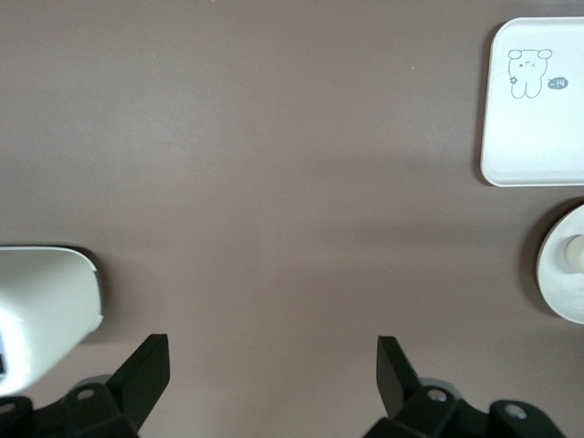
The spot at pixel <171, 386> — depth in centimetres? It's 56.4 cm away.
what's the real distance the spot at pixel <49, 53> to the spot at pixel <229, 134>
Use centimetres. That's roughly 25.0 cm.
nearer the camera? the spot at pixel <229, 134> or the spot at pixel <390, 345> The spot at pixel <390, 345> is nearer.
How far away does the spot at pixel <260, 64> sit from the point where this was shot in centimetres? That's 46.7 cm.
Estimate the distance between the camera and the spot at pixel <49, 53>. Use centimetres. About 45.5 cm from the camera.
